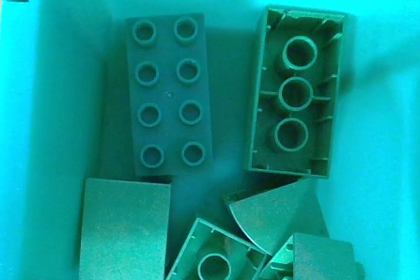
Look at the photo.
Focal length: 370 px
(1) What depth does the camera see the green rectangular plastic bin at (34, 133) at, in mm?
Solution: Roughly 92 millimeters.
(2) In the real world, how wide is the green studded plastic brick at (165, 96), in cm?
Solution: Maybe 3.2 centimeters.
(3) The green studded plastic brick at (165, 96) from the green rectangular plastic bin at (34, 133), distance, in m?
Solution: Roughly 0.067 meters.
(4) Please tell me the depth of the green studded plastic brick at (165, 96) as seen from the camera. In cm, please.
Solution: That's 14.8 centimeters.
